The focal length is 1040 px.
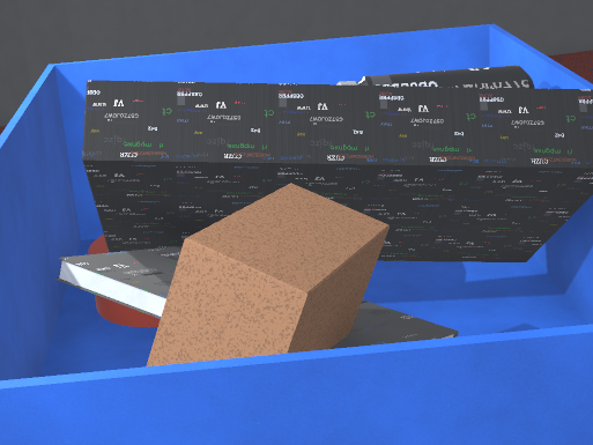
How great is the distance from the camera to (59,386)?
14.26 inches

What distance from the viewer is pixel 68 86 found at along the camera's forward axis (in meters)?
0.920

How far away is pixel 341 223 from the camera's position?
1.785ft

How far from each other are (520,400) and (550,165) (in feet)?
0.897

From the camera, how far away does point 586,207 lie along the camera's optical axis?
0.725 m

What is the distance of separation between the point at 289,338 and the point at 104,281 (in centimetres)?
19.4

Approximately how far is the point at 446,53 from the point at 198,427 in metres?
0.635

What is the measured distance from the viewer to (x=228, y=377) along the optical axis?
1.203ft

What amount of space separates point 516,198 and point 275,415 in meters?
0.345

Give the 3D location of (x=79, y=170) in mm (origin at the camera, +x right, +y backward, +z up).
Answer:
(-199, -947, 48)

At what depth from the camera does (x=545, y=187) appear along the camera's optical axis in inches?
25.87

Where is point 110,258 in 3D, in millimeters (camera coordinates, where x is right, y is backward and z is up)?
(-118, -653, -23)

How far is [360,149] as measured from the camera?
0.619 meters

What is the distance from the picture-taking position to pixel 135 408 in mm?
368

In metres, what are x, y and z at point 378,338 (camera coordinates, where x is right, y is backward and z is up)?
(0.047, -0.594, -0.066)

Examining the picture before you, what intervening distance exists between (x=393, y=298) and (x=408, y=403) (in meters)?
0.430

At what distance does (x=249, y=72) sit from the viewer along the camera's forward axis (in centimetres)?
93.1
